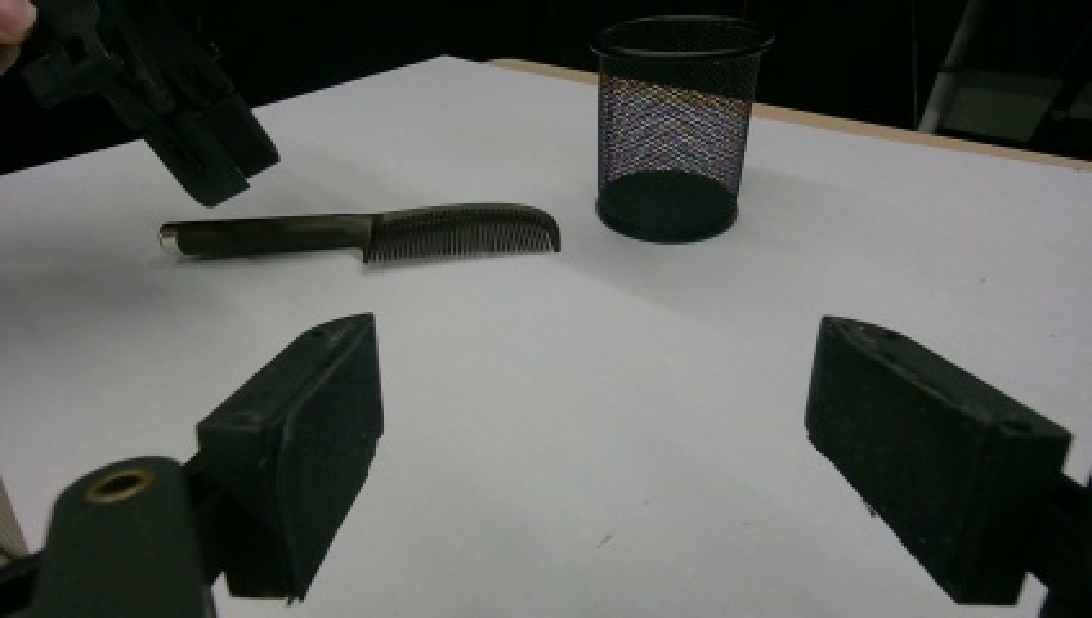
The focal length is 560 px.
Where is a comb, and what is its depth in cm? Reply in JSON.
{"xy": [490, 227], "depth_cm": 31.6}
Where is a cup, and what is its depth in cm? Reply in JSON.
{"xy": [676, 57], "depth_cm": 24.5}
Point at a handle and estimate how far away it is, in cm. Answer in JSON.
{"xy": [238, 238], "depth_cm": 30.5}
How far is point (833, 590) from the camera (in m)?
0.155
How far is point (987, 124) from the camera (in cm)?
136.0
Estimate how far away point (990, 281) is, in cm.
26.4
